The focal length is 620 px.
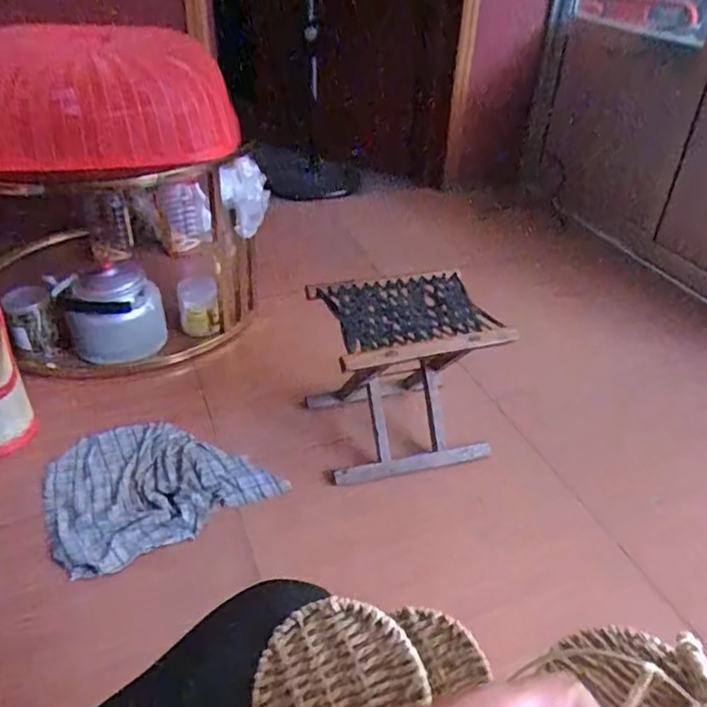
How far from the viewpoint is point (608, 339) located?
1457mm

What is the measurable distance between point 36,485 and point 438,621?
3.017ft

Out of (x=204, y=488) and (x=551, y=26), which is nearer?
(x=204, y=488)

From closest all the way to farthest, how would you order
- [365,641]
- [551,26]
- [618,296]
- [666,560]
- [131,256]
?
[365,641]
[666,560]
[618,296]
[131,256]
[551,26]

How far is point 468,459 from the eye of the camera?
3.978ft

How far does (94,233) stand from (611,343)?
139.4 centimetres

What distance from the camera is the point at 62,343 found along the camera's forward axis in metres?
1.37

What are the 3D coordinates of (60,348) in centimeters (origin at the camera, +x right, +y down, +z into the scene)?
(-64.1, -1.2, 136.9)

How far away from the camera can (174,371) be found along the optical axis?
140.5 cm

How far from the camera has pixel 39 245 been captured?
1675 millimetres

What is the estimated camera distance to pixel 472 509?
1.07 meters

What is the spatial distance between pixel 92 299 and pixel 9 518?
46.8cm

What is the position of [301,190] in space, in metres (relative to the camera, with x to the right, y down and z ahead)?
(-0.169, -0.526, 2.015)

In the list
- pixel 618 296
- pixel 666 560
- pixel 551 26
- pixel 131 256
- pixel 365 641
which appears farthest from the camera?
pixel 551 26

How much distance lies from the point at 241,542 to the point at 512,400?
2.107 ft

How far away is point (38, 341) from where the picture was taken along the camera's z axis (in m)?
1.36

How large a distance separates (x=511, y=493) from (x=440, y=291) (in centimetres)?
40.3

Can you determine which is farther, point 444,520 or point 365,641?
point 444,520

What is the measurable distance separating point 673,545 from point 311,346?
2.635ft

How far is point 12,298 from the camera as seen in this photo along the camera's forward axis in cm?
131.5

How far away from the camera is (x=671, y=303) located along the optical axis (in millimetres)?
1517

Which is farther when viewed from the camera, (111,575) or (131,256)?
(131,256)

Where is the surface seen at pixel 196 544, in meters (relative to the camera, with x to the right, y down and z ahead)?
(-0.265, 0.321, 1.052)
